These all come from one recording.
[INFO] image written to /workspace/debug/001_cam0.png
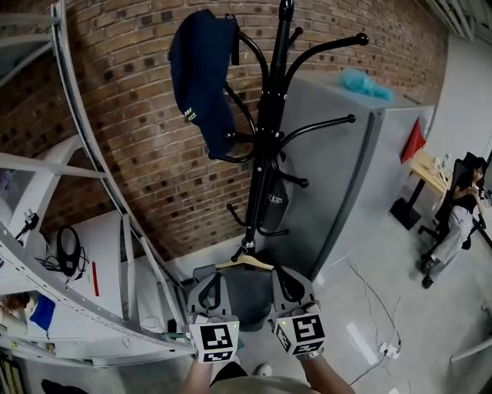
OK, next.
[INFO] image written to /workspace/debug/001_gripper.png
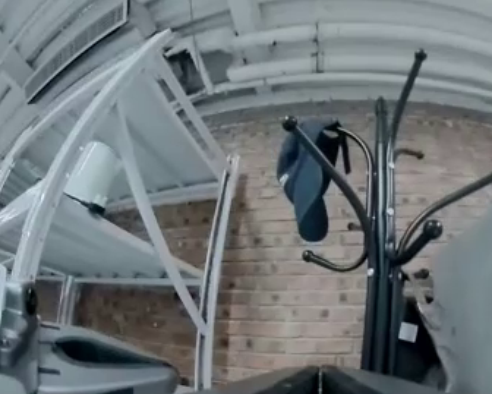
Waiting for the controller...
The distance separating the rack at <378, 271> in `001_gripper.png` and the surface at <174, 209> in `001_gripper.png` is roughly 41.5in.
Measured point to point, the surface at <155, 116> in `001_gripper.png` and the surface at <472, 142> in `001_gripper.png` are 56.2in apart.
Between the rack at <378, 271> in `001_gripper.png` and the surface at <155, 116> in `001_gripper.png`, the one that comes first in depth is the rack at <378, 271> in `001_gripper.png`.
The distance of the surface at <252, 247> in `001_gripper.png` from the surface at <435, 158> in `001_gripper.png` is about 37.4in.
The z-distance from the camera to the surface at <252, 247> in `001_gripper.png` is 35.0in.
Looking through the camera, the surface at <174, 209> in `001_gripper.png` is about 45.7in away.
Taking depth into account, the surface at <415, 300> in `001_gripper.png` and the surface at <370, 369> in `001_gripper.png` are 5.2in apart.
